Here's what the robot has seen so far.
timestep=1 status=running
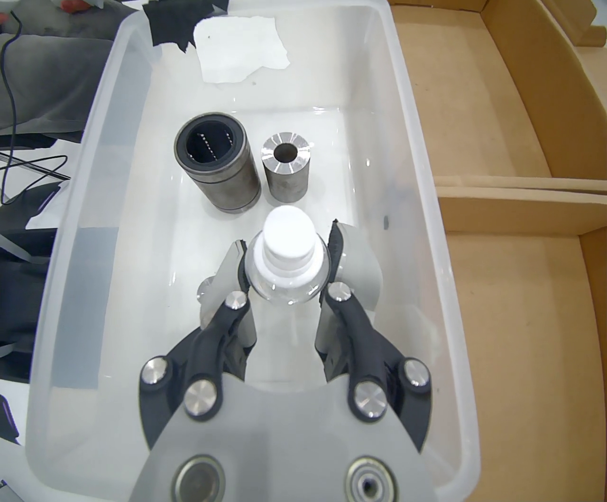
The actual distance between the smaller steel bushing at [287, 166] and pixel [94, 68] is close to 49.1cm.
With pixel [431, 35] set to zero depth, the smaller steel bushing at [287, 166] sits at -9.8cm.
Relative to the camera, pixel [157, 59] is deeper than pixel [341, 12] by 2.4cm.
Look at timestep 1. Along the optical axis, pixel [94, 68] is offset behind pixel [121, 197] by 22.6cm.
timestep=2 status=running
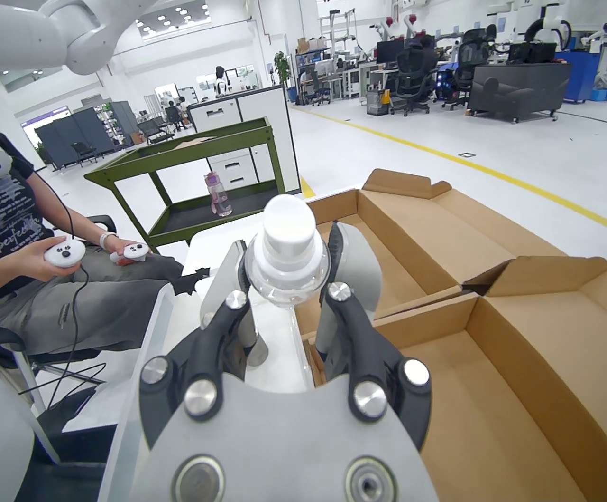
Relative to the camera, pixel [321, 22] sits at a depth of 479.4cm.
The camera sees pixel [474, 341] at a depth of 27.5cm.
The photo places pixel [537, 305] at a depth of 25.0cm.
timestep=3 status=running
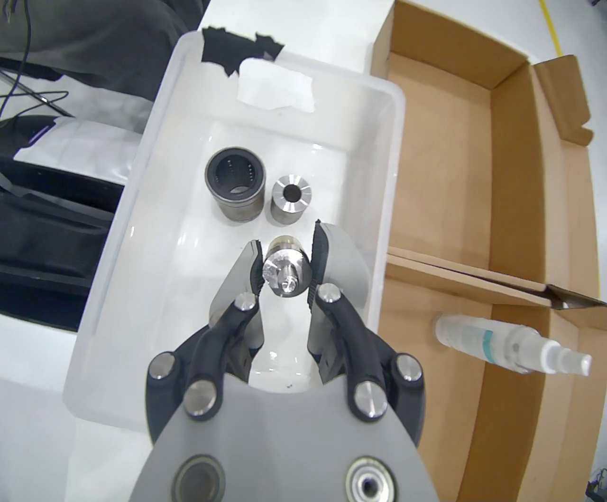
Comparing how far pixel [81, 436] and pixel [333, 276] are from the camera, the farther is pixel [81, 436].
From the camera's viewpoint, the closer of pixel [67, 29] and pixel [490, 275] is pixel [490, 275].
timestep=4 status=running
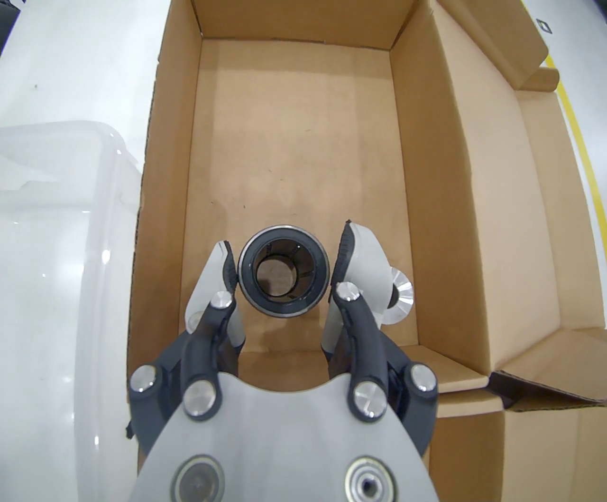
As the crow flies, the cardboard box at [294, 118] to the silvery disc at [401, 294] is 18.3cm.
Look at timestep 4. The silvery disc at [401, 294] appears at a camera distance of 14.8cm.
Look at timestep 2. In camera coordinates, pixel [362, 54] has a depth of 456.4cm.
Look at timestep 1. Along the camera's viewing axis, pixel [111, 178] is 13.9cm out.
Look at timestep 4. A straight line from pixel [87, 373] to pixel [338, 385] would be 10.4cm long.
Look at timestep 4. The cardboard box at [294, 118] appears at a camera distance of 21.7cm.
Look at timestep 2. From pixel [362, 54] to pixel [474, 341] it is 602.1cm.
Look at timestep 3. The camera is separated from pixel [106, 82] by 44.6cm.
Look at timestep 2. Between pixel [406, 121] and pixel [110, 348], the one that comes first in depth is pixel [110, 348].
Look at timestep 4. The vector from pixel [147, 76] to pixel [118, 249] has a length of 21.2cm.
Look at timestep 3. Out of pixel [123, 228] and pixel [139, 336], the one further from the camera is pixel [139, 336].
